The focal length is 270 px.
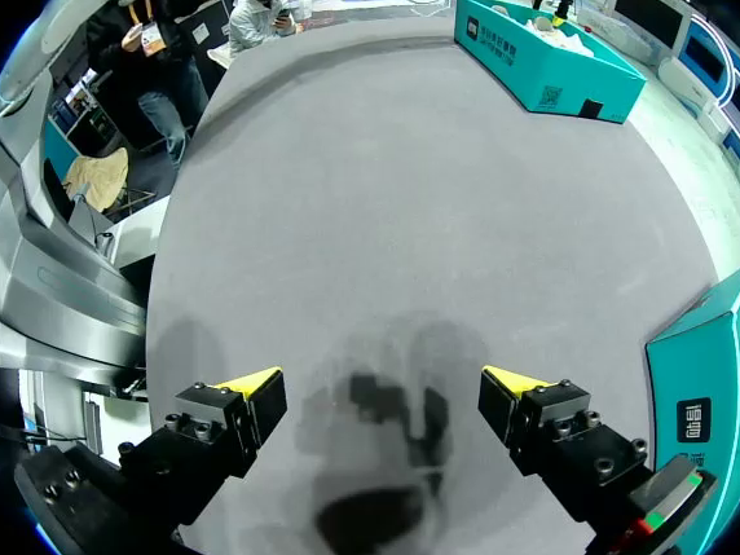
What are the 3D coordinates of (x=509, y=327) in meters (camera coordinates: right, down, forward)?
(0.131, 0.048, 0.233)

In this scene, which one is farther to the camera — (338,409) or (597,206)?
(597,206)

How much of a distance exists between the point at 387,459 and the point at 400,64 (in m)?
0.64

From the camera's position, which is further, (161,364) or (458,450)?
(161,364)

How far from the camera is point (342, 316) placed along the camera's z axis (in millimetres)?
257

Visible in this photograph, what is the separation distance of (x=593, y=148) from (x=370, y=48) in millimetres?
522

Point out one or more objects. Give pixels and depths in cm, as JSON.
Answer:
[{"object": "table", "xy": [390, 171], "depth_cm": 31.6}]

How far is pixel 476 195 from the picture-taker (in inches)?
11.44

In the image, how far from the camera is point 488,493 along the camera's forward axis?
0.576 ft

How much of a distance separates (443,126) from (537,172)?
0.488 feet

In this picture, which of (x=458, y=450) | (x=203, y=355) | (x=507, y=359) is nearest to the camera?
(x=458, y=450)

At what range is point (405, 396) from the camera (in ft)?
0.73

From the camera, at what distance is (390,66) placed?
427mm

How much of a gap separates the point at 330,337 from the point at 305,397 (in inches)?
2.47

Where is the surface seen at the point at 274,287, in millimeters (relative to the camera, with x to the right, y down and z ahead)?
(-100, 11, 275)

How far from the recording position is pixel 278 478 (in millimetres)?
202

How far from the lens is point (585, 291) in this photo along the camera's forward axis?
0.763 feet

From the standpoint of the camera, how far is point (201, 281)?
0.29 m
